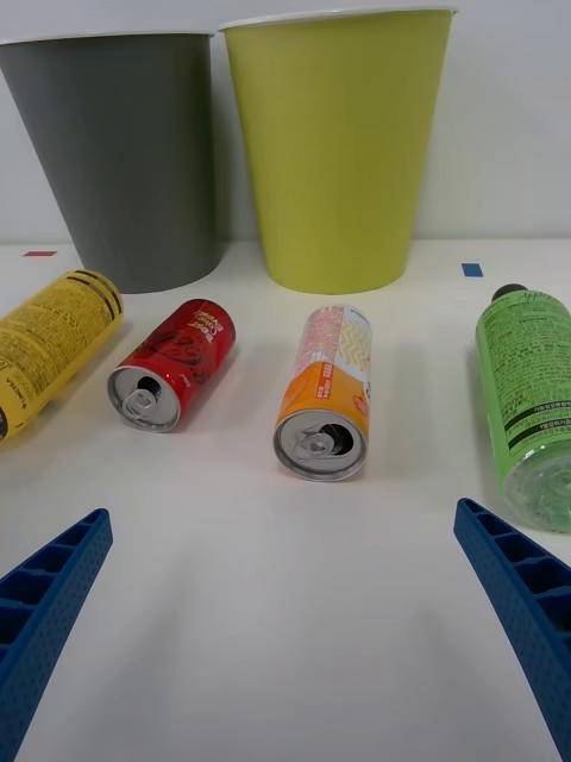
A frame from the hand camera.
Q1. The yellow plastic bottle at (46,342) and the green plastic bottle at (531,395): which is further from the camera?
A1. The yellow plastic bottle sits farther back.

Q2. the gray bin at (126,155) vs the short red can at (176,362), which is further away
A2. It's the gray bin.

Q3. what is distance of the light green bin at (340,142) to the camera
Roughly is fine.
A3. 38cm, roughly.

Q4. Edge to edge, how wide is the pink-and-orange can at (330,389)? Roughly is fine.
A4. Around 5cm, I'd say.

Q5. Whats the length of the short red can at (176,362)
Roughly is fine.
A5. Probably 11cm.

